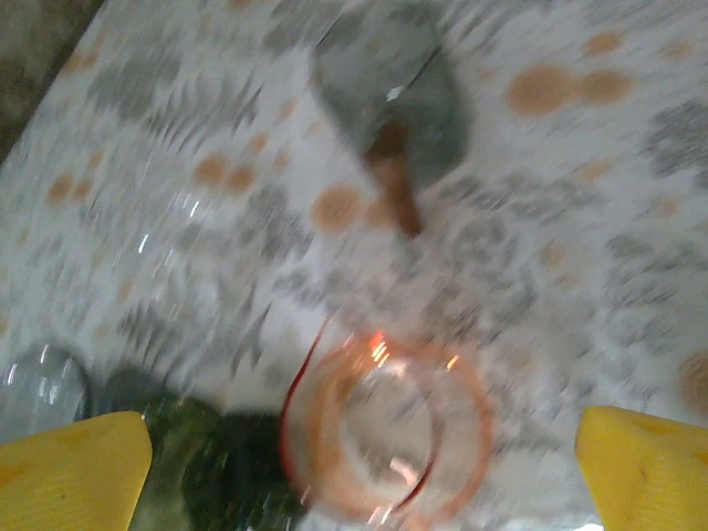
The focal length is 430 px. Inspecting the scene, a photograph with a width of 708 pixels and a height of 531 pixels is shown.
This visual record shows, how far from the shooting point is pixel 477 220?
0.294 metres

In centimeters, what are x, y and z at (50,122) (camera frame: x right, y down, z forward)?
(-39.8, -18.5, 55.3)

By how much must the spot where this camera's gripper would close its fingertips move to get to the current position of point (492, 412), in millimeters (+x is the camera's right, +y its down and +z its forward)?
(77, 49, 156)

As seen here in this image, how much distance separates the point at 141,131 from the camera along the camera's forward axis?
0.472 meters

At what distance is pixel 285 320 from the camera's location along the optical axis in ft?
1.053

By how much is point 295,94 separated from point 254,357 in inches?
9.58

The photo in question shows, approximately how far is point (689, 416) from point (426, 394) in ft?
0.443

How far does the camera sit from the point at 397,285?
0.298 m

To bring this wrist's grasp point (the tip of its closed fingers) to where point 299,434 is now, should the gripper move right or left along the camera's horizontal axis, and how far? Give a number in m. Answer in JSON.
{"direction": "left", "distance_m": 0.040}

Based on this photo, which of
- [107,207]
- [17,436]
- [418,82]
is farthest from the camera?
[107,207]

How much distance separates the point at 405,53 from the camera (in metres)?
0.240

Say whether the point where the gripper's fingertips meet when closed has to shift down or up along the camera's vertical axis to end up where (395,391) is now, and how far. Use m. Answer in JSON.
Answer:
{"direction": "down", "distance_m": 0.044}

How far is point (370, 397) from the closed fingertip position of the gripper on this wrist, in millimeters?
192

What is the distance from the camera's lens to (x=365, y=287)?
30.7cm

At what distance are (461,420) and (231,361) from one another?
6.82 inches

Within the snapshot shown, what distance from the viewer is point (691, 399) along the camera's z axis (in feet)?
0.714

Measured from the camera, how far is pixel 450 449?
250 mm

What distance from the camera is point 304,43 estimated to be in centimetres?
42.4

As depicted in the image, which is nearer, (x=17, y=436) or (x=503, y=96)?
(x=503, y=96)

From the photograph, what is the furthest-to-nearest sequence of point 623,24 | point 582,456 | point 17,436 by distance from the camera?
point 17,436
point 623,24
point 582,456

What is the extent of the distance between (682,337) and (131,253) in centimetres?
43.1

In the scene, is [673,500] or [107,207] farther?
[107,207]

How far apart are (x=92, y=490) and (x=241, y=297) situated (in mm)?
272

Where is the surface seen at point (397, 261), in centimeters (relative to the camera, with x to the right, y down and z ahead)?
(2.8, -0.2, 30.5)

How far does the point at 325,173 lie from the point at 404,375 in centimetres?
17.6

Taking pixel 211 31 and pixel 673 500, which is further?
pixel 211 31

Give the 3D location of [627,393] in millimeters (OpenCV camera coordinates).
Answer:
(145, 68, 229)
